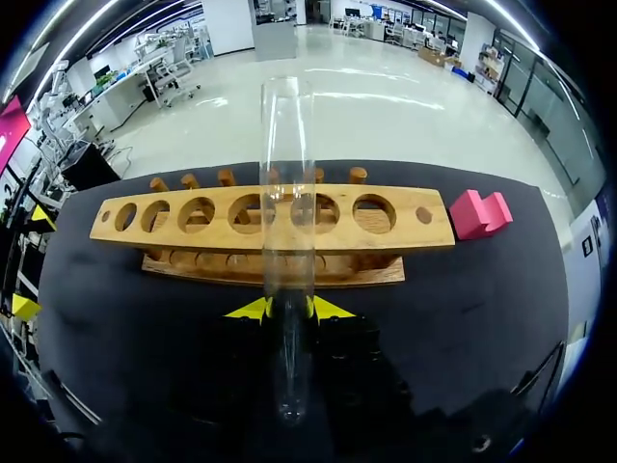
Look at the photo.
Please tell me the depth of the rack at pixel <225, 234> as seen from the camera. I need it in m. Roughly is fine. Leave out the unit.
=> 0.1
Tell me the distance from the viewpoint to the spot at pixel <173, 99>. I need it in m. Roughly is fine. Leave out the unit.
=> 2.1
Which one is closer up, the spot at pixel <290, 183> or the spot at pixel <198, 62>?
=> spot at pixel <290, 183>
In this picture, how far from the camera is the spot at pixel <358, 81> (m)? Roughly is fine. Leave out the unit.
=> 2.0
